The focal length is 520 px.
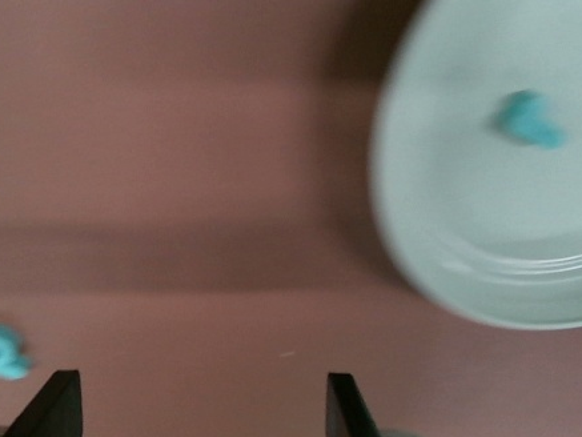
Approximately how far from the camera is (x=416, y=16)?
190mm

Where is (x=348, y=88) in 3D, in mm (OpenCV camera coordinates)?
(22, -50, 200)

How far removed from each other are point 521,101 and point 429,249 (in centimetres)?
7.0

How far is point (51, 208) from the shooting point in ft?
0.683

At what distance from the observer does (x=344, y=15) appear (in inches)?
7.32

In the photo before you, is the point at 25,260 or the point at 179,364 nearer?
the point at 25,260

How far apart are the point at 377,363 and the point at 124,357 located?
0.134m

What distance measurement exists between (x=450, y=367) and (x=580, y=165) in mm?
127

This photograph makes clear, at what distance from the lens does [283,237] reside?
23.3 cm

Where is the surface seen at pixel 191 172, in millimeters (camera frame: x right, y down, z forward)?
(-41, -19, 210)

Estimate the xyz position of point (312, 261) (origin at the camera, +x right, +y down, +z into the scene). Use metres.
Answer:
(0.009, 0.020, 0.242)

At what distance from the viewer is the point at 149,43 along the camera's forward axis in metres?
0.181

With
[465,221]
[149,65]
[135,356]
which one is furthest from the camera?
[135,356]

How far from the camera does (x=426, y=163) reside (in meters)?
0.212

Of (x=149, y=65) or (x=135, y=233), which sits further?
(x=135, y=233)

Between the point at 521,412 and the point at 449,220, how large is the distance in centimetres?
16.4

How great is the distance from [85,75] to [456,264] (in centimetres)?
17.6

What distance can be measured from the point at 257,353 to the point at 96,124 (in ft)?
0.469

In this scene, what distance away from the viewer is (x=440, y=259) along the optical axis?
0.236 m

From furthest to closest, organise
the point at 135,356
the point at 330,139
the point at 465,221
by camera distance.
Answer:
the point at 135,356, the point at 465,221, the point at 330,139

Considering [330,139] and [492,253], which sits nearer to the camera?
[330,139]

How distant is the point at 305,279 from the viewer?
0.248 metres

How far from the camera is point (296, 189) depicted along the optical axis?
8.70 inches
